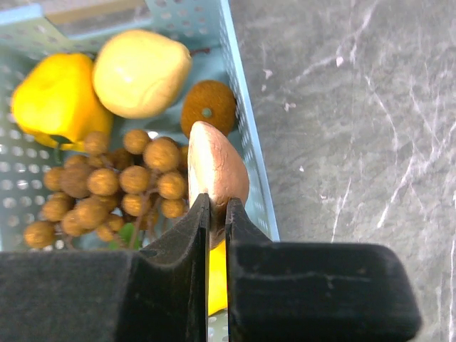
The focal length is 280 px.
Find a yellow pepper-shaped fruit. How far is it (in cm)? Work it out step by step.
Position in the image: (55, 102)
Edge pixels: (16, 122), (95, 93)
Span in pixels = √((95 − 16)² + (122 − 93)²) = 84 px
Actual span ≈ 6.7 cm
Distance = focal length × actual span ÷ span in pixels = 280 × 6.7 ÷ 84 = 22.3 cm
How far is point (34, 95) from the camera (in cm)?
23.0
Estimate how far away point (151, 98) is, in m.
0.236
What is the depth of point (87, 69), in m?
0.246
